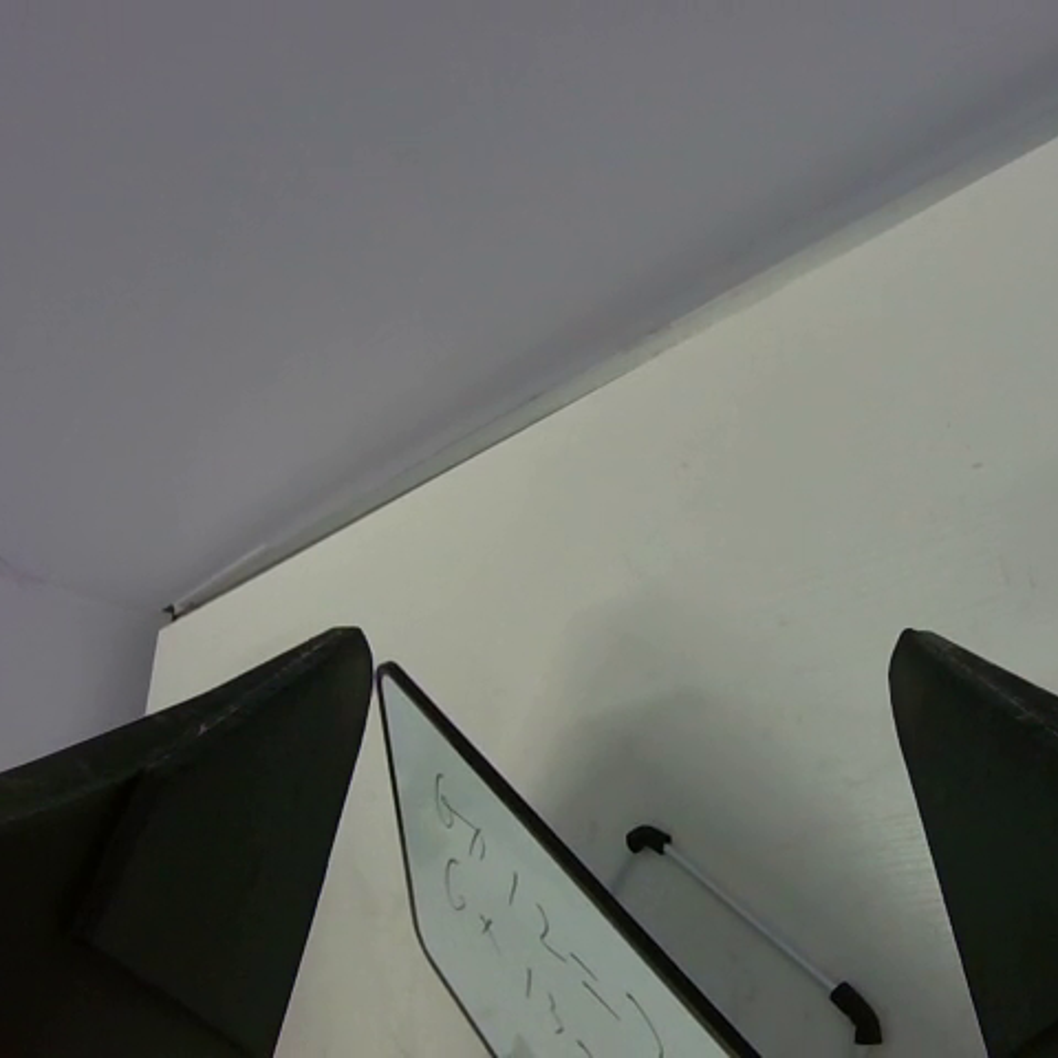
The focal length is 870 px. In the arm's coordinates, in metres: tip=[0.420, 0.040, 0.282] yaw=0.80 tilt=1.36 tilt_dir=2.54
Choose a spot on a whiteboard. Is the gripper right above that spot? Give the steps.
Whiteboard: pixel (534, 948)
Going straight down, the gripper lands at: (1055, 802)
Gap right in the image: about -0.184 m
Gap up in the image: about -0.053 m
Image right, in the arm's axes = (cos(yaw), sin(yaw)) = (cos(0.80), sin(0.80)) = (0.697, 0.717)
Image up, in the arm's axes = (-sin(yaw), cos(yaw)) = (-0.717, 0.697)
Move = gap right * image right + gap up * image up = -0.184 * (0.697, 0.717) + (-0.053) * (-0.717, 0.697) = (-0.090, -0.169) m
New position = tip + move = (0.420, 0.040) + (-0.090, -0.169) = (0.330, -0.129) m
Length of the move = sqrt((-0.090)^2 + (-0.169)^2) = 0.191 m
Lined up (within 0.02 m)? 0.191 >= 0.02, so no
